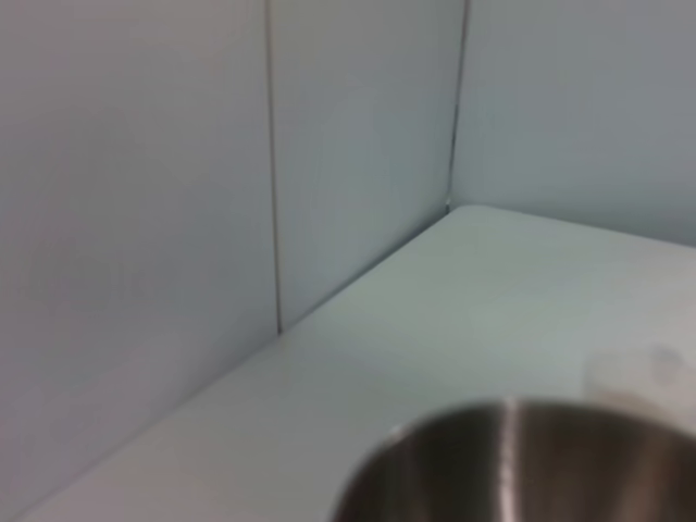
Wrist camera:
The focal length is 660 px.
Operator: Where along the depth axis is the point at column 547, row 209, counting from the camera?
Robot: Maybe 33.5 in.
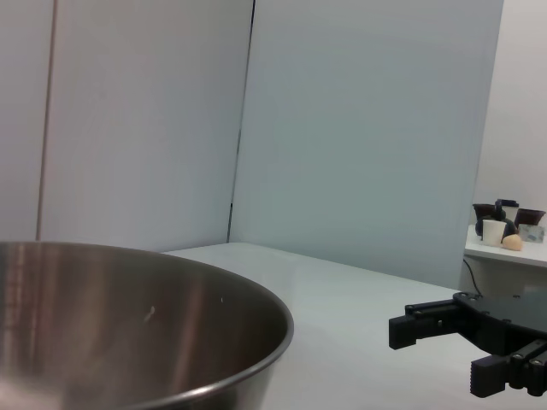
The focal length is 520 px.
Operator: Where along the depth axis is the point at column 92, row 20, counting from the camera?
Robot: Maybe 23.7 in.
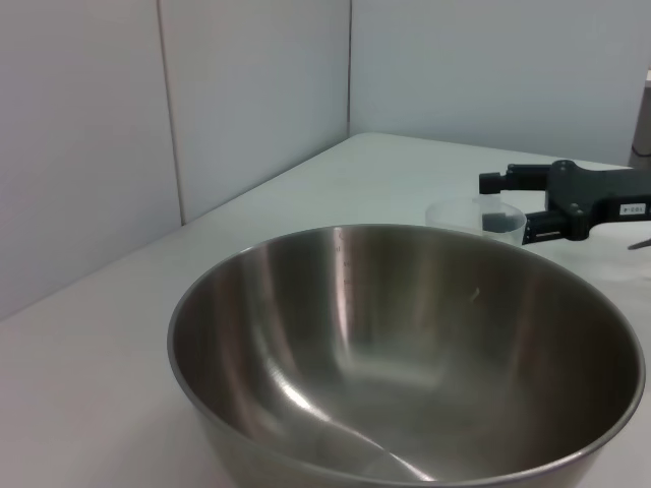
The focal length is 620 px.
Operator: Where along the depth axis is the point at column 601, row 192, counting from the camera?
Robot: Maybe 18.7 in.
